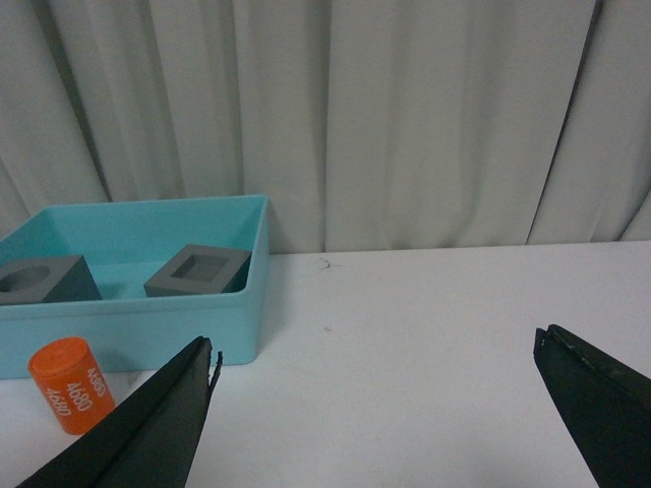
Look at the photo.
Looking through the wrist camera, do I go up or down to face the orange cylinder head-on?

down

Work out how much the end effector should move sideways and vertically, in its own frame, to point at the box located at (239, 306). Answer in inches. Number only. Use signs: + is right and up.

-3.6, -6.8

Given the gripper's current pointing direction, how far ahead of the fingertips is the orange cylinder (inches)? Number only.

6.2

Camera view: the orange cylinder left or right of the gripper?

left

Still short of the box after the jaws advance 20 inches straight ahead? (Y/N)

N

